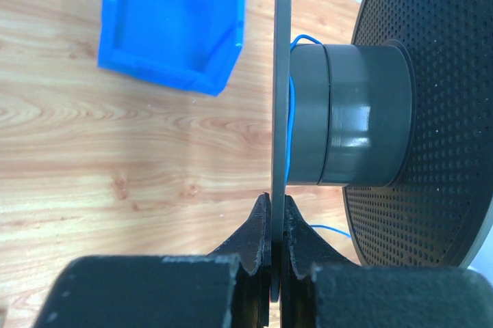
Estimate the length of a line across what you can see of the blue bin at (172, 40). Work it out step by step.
True size ≈ 15.5 cm
Edges: (100, 39), (240, 48)
Size in pixels = sqrt((240 - 100)^2 + (48 - 39)^2) = 140 px
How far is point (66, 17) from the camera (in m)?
0.37
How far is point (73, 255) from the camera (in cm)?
33.5
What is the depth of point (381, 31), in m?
0.17
